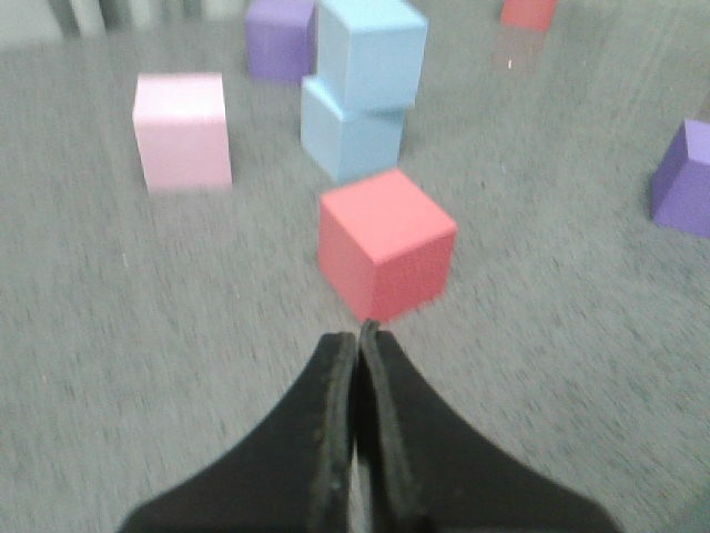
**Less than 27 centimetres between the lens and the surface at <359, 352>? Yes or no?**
Yes.

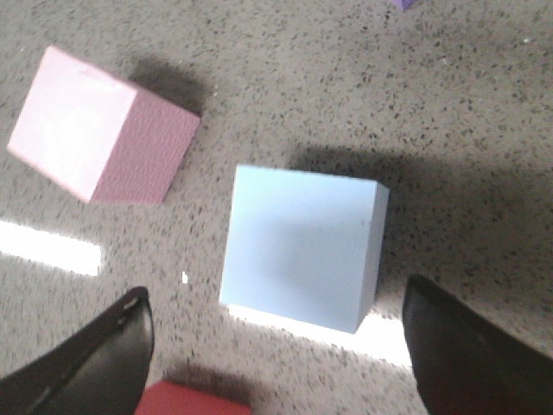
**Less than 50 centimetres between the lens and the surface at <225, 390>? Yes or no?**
Yes.

